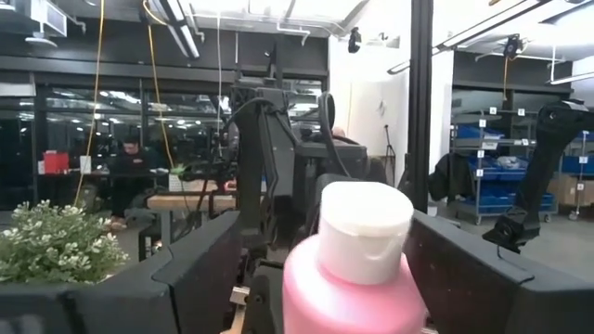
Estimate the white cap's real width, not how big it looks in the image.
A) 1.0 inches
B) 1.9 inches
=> A
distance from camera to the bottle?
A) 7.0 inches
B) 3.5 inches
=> B
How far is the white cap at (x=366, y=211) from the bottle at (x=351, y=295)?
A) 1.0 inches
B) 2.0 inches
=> A
